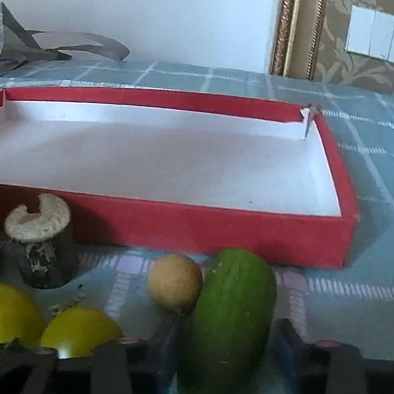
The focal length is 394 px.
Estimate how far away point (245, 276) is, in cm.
14.6
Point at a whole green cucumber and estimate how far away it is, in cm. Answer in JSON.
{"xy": [228, 333], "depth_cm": 12.7}
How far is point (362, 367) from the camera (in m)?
0.081
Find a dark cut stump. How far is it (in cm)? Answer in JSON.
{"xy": [42, 248], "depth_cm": 16.8}
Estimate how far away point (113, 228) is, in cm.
20.1
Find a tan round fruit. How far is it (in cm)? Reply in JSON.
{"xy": [175, 285], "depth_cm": 17.0}
